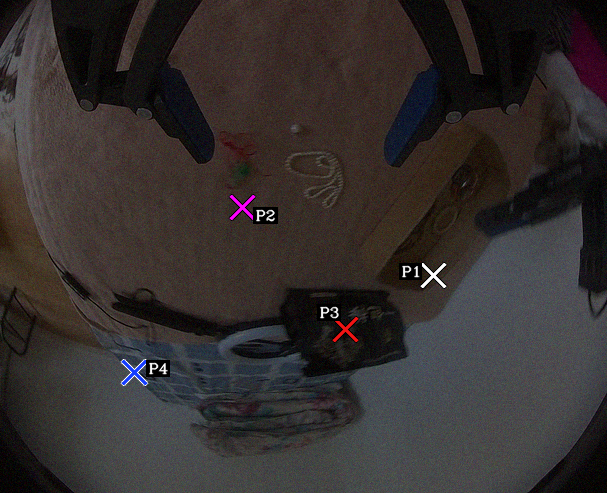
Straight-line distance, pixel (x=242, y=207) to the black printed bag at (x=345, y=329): 10 inches.
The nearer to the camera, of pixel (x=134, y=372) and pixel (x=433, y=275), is pixel (x=433, y=275).
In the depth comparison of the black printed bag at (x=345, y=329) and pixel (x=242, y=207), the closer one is pixel (x=242, y=207).
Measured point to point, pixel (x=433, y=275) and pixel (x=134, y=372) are 40 inches apart.
